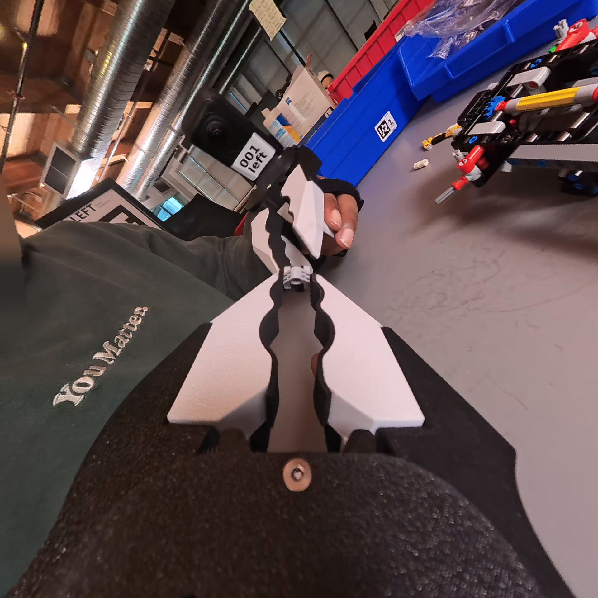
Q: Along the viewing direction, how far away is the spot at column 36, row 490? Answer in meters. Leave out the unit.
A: 0.15
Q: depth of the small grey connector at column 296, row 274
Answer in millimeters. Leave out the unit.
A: 138
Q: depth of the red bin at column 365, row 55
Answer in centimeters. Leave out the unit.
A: 61
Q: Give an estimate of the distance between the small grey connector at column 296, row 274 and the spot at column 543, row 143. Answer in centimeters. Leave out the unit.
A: 14
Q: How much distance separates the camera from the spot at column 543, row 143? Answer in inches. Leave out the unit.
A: 5
